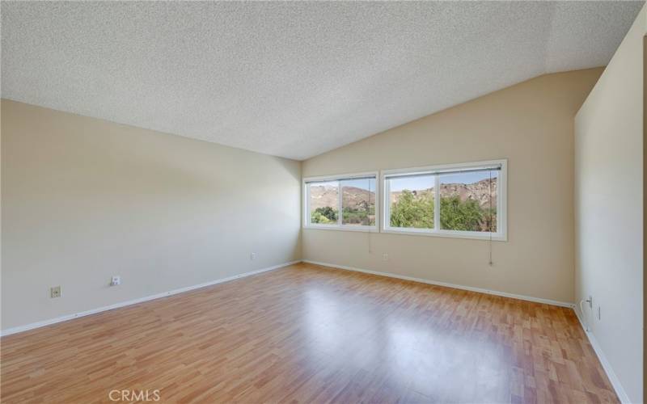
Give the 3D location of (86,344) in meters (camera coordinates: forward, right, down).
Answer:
(2.48, -2.20, 1.32)

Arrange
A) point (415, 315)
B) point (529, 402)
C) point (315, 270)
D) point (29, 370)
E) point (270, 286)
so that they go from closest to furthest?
point (529, 402) < point (29, 370) < point (415, 315) < point (270, 286) < point (315, 270)

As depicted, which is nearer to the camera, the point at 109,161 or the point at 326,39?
the point at 326,39

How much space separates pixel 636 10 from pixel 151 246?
5.70m

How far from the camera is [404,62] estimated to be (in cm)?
288

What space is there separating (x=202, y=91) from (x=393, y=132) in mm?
3172

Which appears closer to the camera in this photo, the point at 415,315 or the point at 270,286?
the point at 415,315

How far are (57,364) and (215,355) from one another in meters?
1.26

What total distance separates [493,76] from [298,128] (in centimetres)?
274

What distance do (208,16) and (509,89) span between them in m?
3.90

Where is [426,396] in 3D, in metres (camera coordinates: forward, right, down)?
(1.79, 0.69, 1.30)

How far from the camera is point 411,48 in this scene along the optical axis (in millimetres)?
2664

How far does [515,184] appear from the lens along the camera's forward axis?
12.1ft

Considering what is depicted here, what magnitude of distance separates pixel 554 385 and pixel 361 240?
343 centimetres

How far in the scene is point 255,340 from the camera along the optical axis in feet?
8.41

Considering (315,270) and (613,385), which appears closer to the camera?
(613,385)

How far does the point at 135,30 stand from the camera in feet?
6.68

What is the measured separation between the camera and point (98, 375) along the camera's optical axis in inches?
80.2

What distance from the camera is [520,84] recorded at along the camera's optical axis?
369 cm

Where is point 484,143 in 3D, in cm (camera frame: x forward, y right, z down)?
(394, 236, -86)

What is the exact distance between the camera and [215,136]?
4.22 m

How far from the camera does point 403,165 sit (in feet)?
15.3

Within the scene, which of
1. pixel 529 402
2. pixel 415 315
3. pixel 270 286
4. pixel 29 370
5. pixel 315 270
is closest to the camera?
pixel 529 402
